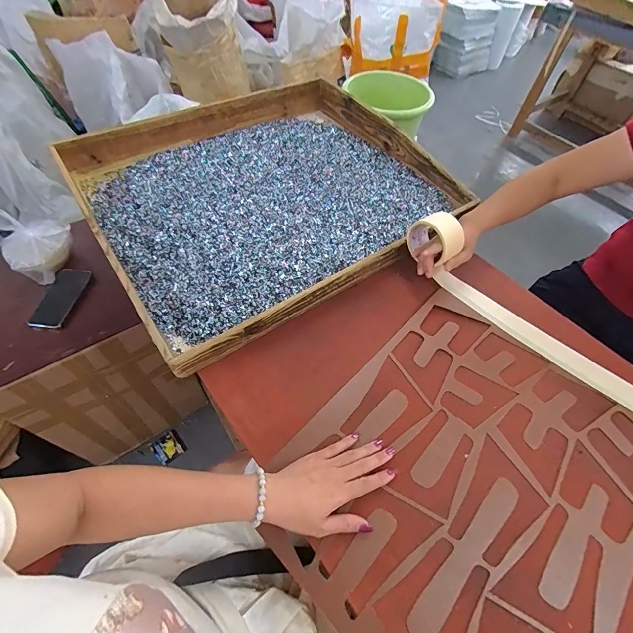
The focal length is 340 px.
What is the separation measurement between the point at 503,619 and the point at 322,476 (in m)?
0.255

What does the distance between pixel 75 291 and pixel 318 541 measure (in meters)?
0.736

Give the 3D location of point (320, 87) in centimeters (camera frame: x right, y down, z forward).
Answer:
(1.2, -64.2, 97.0)

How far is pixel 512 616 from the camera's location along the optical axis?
397mm

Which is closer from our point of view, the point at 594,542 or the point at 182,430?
the point at 594,542

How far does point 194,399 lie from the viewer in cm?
112.0

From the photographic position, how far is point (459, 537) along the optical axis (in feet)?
1.429

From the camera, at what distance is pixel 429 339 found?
0.601 m

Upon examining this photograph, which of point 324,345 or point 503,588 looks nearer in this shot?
point 503,588

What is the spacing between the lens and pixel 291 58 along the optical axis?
1.578 metres

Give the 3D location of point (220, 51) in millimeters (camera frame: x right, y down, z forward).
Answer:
(-400, -1109, 1445)

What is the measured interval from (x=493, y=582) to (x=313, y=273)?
50.9 centimetres

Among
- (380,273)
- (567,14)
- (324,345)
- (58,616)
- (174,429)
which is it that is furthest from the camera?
(567,14)

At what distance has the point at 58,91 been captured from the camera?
2.125 meters

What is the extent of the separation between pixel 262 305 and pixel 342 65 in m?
1.757

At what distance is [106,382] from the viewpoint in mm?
842

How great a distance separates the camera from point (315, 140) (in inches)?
35.60

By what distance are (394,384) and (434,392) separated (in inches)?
2.47

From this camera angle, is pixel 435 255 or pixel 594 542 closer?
pixel 594 542

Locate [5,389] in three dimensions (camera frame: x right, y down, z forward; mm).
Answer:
(-612, 145, 677)

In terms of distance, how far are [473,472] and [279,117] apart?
96.7cm

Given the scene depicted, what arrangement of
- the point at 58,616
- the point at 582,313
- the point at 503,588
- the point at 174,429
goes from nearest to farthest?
the point at 58,616 < the point at 503,588 < the point at 582,313 < the point at 174,429

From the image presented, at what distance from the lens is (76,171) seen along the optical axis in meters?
0.759
